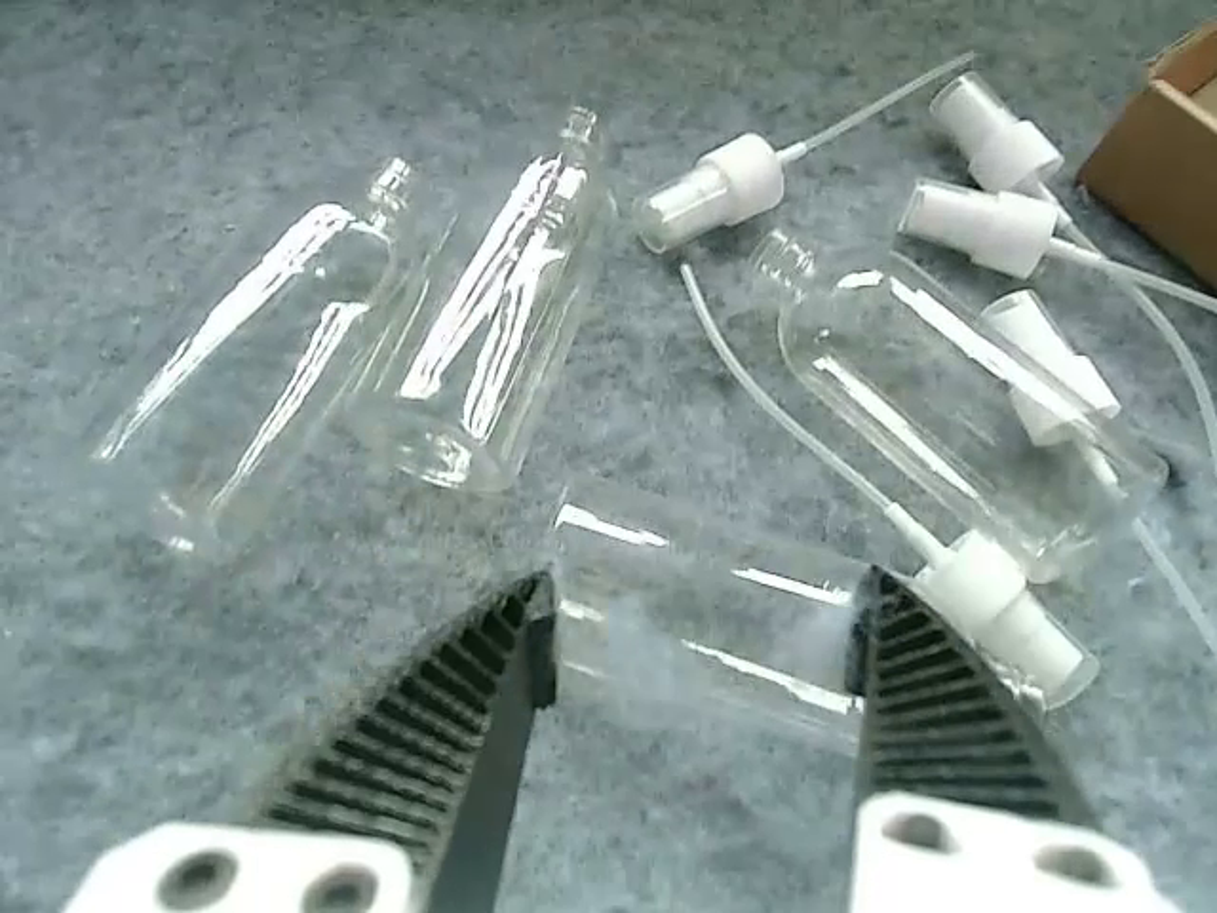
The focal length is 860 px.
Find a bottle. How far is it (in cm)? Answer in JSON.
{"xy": [459, 381], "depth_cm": 20.2}
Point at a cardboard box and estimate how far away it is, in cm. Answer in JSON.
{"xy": [1151, 170], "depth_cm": 26.7}
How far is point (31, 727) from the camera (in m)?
0.184
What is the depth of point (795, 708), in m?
0.200
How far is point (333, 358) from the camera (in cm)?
20.6
